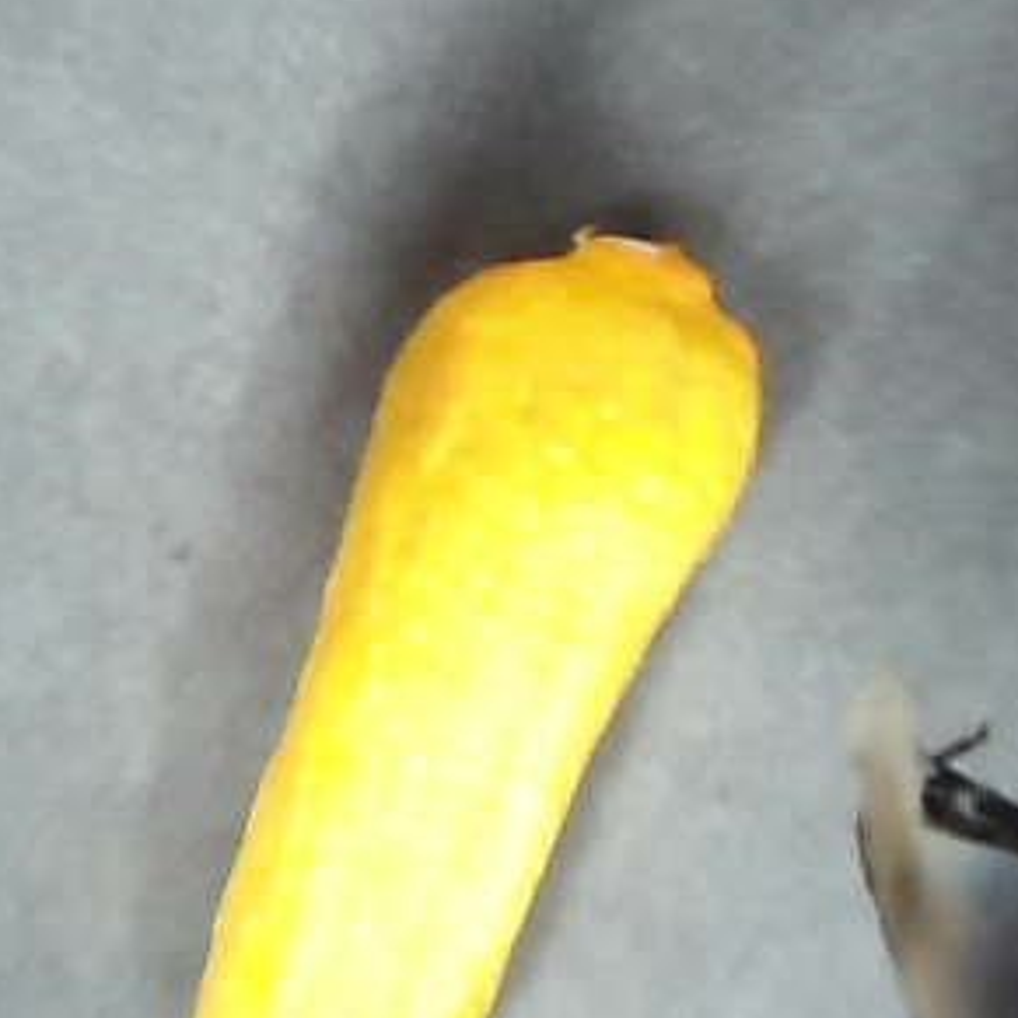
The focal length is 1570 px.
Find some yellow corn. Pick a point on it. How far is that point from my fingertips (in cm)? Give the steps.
Where the fingertips would meet: at (341, 775), depth ≈ 13.4 cm
Yellow corn: at (568, 414), depth ≈ 16.6 cm
Forward = object depth - fingertip depth = 16.6 - 13.4 = 3.2 cm
Right of the fingertips ≈ 2.4 cm
Down from the fingertips ≈ -3.2 cm
Straight-line distance = √(forward² + right² + down²) = √(3.2² + 2.4² + (-3.2)²) = 5.1 cm
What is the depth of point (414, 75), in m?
0.197
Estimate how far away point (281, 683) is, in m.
0.212
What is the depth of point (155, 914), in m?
0.219
